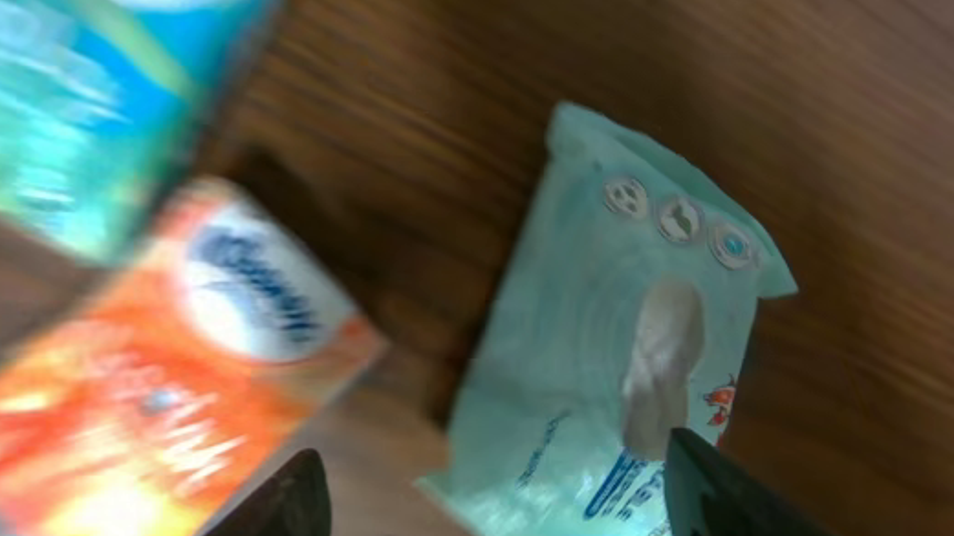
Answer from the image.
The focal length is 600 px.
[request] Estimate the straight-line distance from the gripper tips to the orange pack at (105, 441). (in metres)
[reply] 0.074
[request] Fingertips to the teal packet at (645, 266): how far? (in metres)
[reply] 0.073
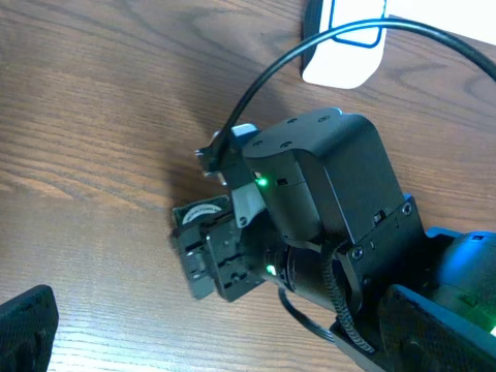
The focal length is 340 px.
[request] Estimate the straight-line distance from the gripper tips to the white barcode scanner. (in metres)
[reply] 0.402
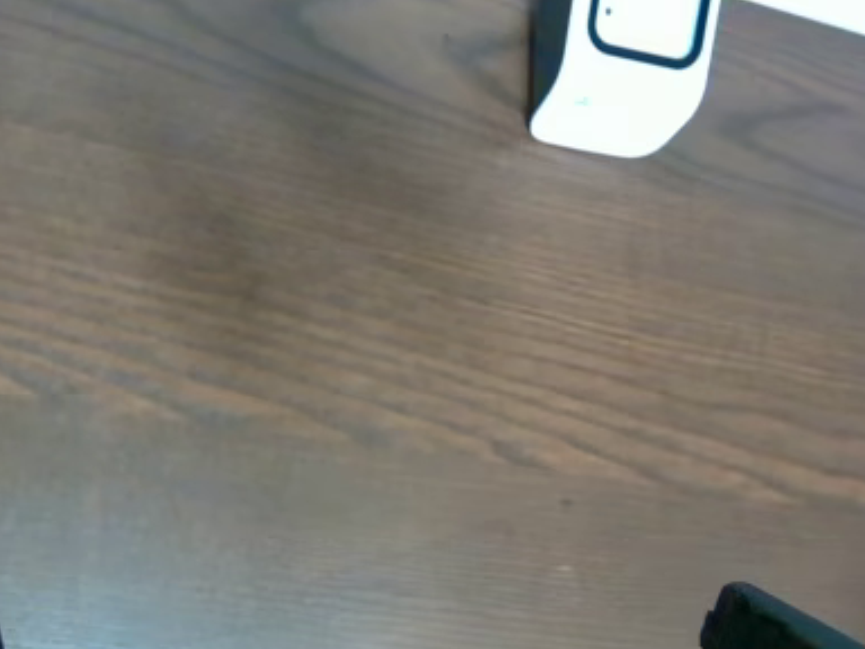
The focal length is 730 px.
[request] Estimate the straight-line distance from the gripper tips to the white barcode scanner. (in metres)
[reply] 0.405
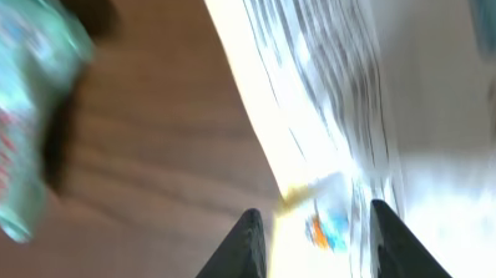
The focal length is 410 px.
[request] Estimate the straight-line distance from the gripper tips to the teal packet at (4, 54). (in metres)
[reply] 0.158
